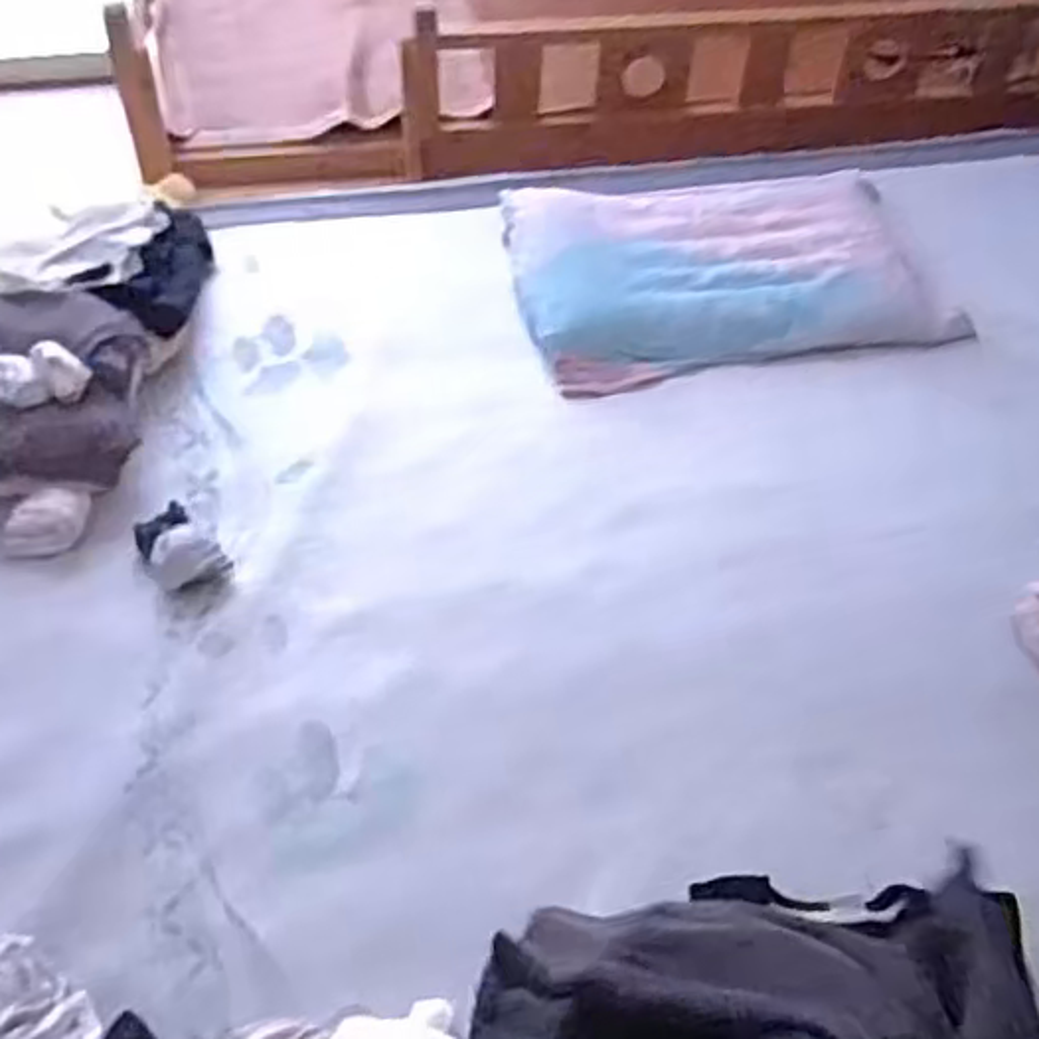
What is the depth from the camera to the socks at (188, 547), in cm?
130.4
